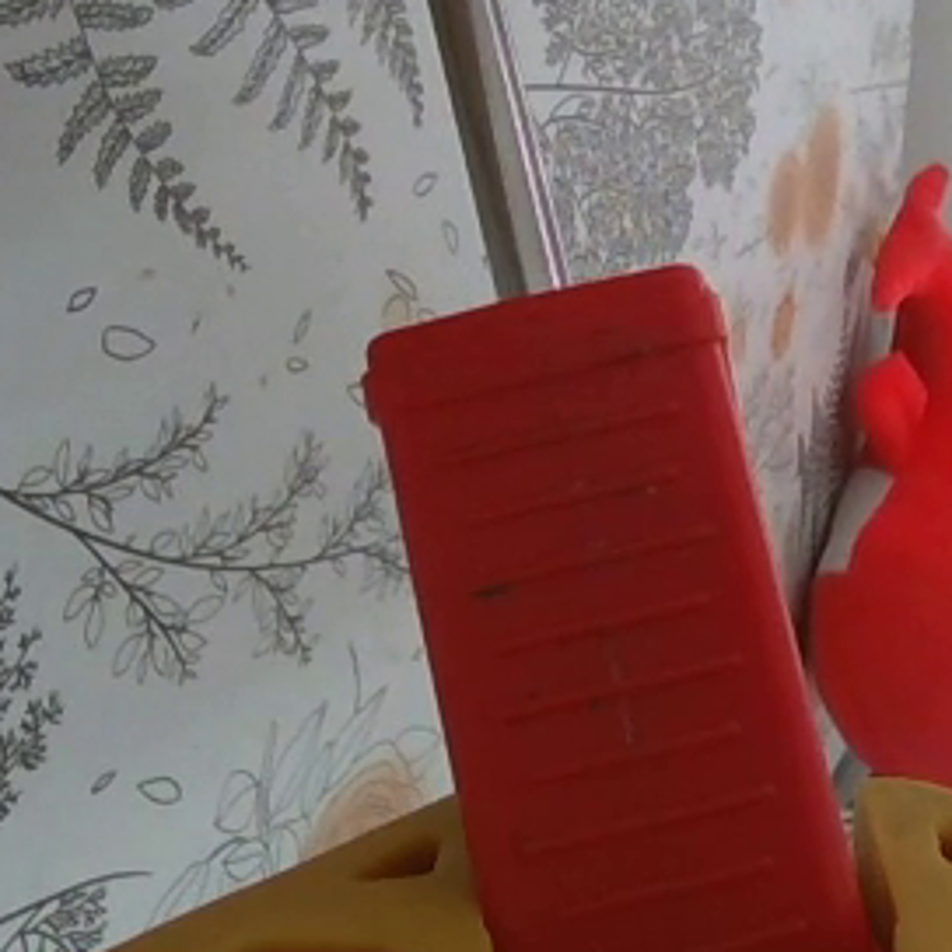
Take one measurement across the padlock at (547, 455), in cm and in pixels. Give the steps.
Real size: about 1.9 cm
Opposite edges: (398, 486), (737, 416)
Size in the image = sqrt((737 - 398)^2 + (486 - 416)^2) = 346 px
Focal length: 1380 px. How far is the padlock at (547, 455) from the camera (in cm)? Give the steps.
Distance = focal length * real size / size in the image = 1380 * 1.9 / 346 = 7.6 cm
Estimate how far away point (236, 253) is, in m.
0.179
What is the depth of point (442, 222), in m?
0.226
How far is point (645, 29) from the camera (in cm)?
29.7
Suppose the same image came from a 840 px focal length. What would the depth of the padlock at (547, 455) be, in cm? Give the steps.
Distance = focal length * real size / size in the image = 840 * 1.9 / 346 = 4.6 cm
